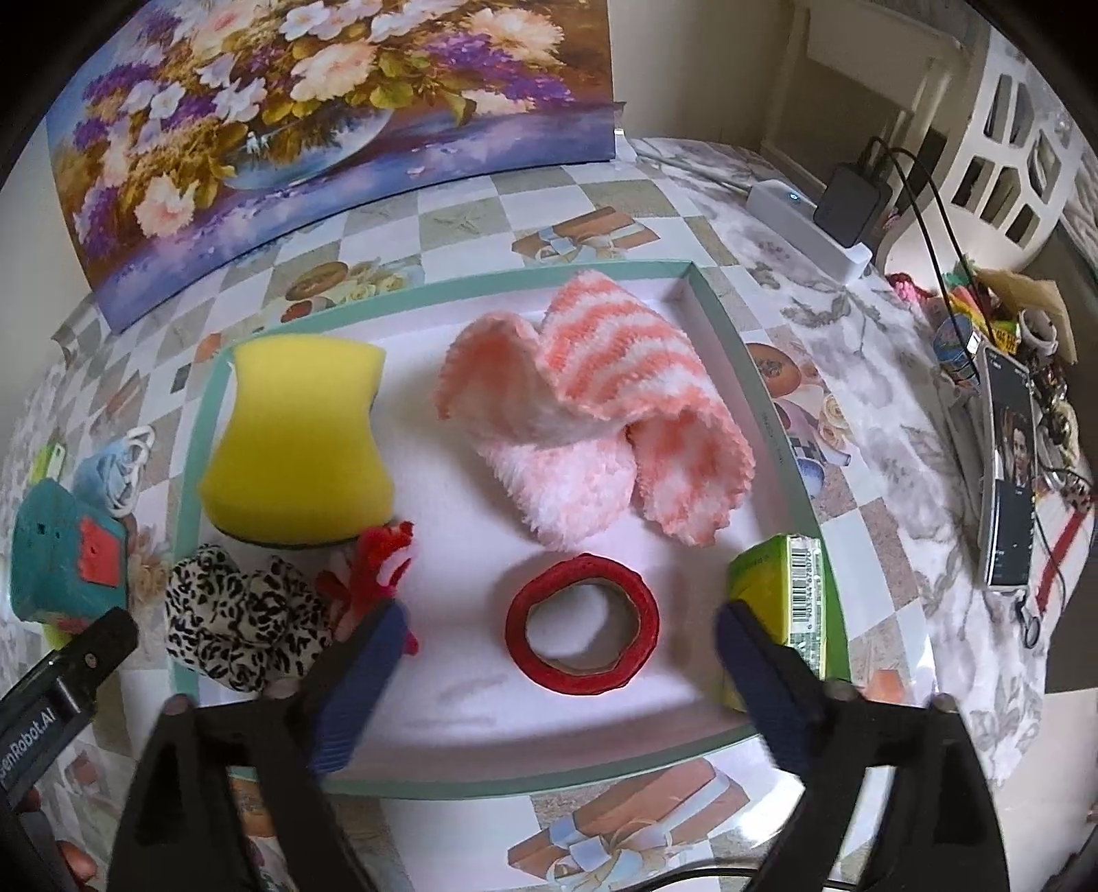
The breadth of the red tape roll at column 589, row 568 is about 5.5 cm.
